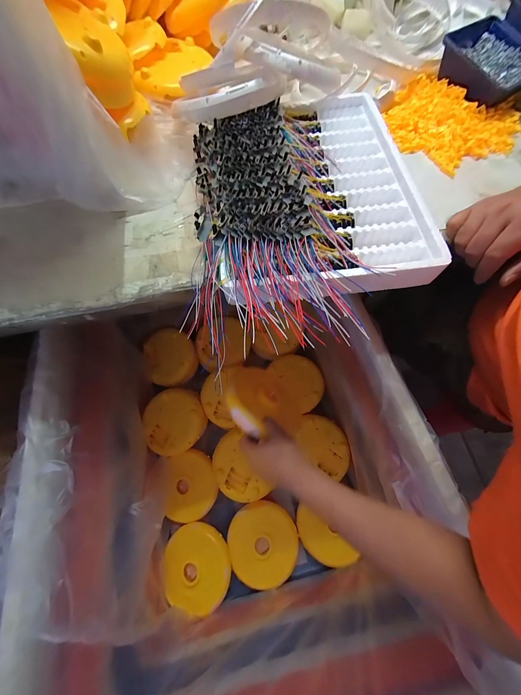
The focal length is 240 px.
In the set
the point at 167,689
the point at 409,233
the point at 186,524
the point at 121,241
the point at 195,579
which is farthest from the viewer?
the point at 186,524

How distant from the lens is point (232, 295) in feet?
0.789

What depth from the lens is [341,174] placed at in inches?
12.87

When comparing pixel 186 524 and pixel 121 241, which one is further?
pixel 186 524

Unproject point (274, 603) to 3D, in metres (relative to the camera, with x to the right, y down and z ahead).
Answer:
(0.033, 0.584, 0.536)

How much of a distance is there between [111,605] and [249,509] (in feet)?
1.206

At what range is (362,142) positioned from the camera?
1.131 ft

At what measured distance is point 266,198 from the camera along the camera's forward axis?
0.910 feet

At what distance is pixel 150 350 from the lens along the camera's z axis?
75.6 cm

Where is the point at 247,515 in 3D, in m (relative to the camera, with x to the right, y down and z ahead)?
(-0.037, 0.464, 0.651)

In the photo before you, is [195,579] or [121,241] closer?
[121,241]

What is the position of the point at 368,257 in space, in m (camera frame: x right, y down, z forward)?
(0.126, -0.105, 0.275)

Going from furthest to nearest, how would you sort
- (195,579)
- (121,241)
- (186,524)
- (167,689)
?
(186,524) > (195,579) > (167,689) > (121,241)

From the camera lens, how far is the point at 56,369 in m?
0.452

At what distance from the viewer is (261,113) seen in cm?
34.5

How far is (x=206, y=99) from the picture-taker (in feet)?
1.091

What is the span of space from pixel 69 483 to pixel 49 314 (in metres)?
0.255

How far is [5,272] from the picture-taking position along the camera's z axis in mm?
313

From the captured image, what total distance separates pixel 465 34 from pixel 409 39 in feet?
0.387

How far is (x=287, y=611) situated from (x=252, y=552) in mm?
137

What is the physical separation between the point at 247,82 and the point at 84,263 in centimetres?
33.7

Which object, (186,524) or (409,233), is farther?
(186,524)

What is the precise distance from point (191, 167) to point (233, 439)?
24.44 inches
